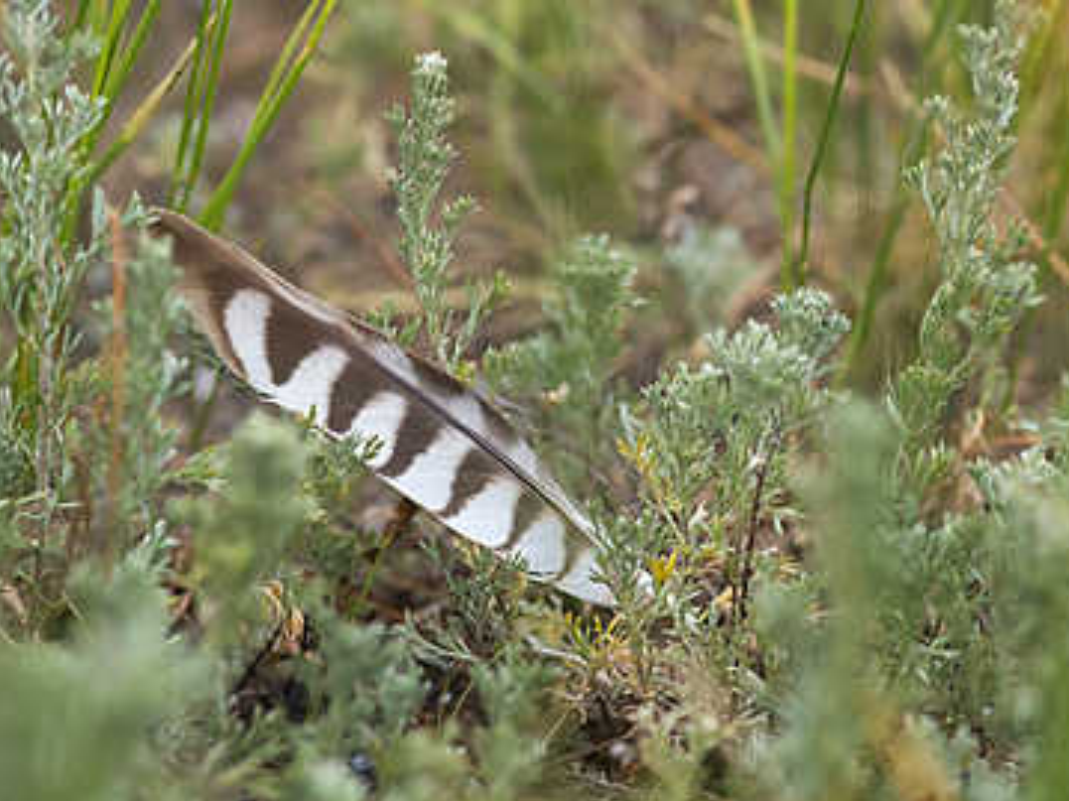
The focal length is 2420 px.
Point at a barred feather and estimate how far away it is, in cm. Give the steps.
Location: (385, 409)
Endpoints: (159, 224), (641, 576)
Span in pixels = √((641 - 159)² + (576 - 224)²) = 597 px
True span ≈ 12.4 cm
Depth = focal length · true span / span in pixels = 2420 · 12.4 / 597 = 50.3 cm
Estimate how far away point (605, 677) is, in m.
0.514
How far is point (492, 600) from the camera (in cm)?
51.6
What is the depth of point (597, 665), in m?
0.504
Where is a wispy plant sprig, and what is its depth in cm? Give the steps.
Location: (424, 212)
Endpoints: (418, 58), (451, 370)
Span in pixels = √((451 - 418)² + (370 - 58)²) = 314 px
True span ≈ 6.8 cm
Depth = focal length · true span / span in pixels = 2420 · 6.8 / 314 = 52.4 cm
